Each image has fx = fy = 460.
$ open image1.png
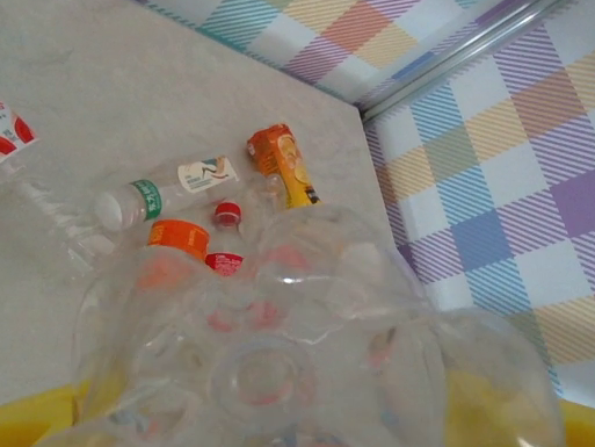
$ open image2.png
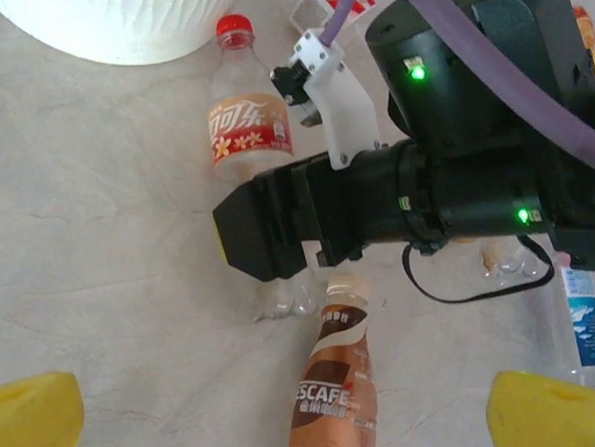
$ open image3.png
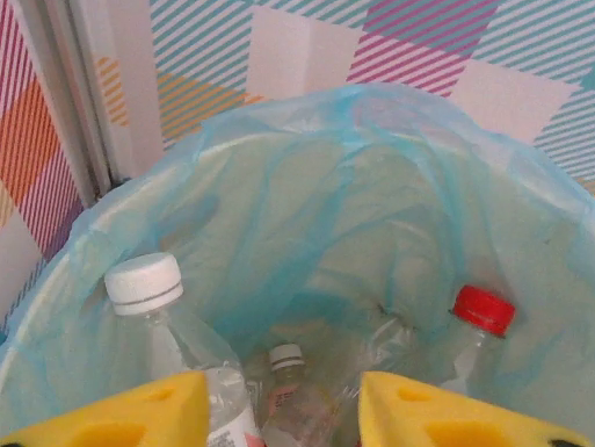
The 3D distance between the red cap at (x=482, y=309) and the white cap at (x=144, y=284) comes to 179 millimeters.
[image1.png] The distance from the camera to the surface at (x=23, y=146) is 341 millimeters.
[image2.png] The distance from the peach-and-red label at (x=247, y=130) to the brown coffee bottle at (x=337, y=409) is 199 millimeters.
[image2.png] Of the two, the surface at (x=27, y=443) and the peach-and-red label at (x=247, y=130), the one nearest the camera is the surface at (x=27, y=443).
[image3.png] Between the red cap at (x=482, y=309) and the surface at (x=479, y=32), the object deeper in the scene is the surface at (x=479, y=32).
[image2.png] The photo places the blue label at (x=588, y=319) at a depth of 428 millimeters.
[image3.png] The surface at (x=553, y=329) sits 229 millimeters from the camera.
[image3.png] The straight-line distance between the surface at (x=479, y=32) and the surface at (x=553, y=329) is 226 millimeters.
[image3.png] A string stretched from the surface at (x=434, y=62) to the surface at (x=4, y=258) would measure 423 millimeters.
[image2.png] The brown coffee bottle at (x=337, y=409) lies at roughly 302 millimeters from the camera.
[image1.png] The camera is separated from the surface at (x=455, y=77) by 872 millimeters.
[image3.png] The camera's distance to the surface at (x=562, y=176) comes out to 208 millimeters.
